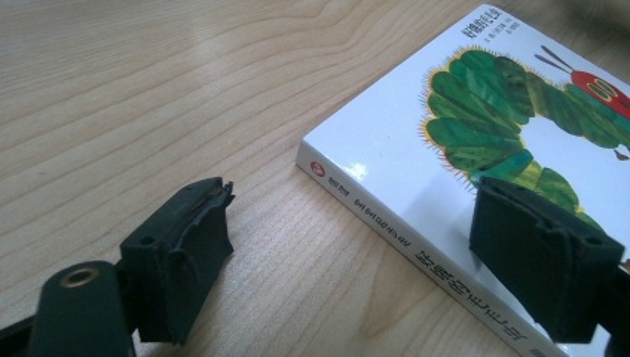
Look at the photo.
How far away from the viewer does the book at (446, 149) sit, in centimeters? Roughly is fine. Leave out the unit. 12
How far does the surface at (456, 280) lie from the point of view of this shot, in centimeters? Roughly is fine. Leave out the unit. 11
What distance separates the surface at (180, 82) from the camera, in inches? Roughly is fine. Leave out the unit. 5
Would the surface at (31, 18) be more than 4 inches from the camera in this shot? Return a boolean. True
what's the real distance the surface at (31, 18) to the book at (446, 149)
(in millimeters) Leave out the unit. 180
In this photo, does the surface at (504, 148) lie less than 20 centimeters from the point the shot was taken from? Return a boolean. True
